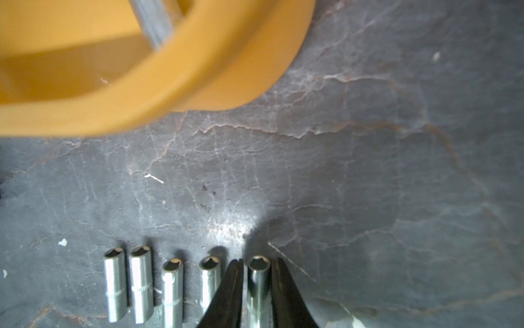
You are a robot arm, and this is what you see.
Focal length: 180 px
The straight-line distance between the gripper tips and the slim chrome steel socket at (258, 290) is 1.5 cm.
